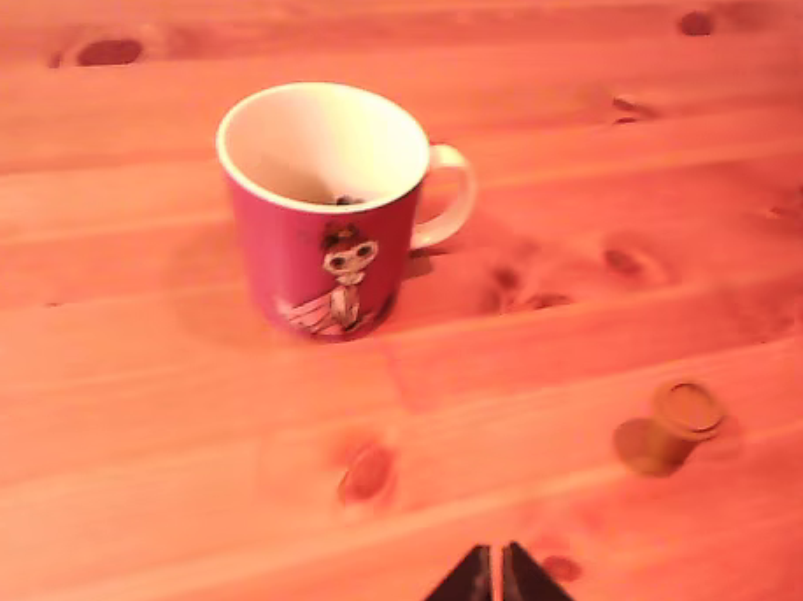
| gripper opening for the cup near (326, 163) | 4in |
